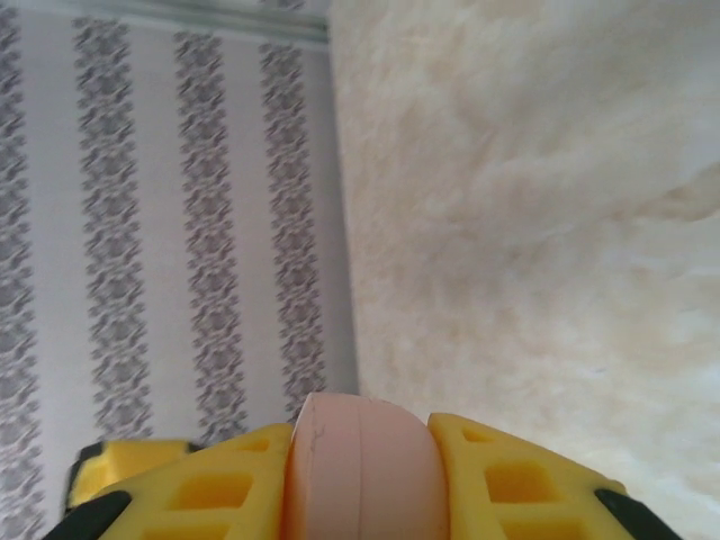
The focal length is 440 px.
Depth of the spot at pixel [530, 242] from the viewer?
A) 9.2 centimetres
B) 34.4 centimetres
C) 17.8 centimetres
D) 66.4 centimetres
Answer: B
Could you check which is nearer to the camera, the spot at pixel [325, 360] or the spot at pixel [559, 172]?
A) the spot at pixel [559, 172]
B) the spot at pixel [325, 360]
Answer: A
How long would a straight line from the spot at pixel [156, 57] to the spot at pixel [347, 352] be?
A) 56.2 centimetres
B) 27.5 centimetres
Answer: A
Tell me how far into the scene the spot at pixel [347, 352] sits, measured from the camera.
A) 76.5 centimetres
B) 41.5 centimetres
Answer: A
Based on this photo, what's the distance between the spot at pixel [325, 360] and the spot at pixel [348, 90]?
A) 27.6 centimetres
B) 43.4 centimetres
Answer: B
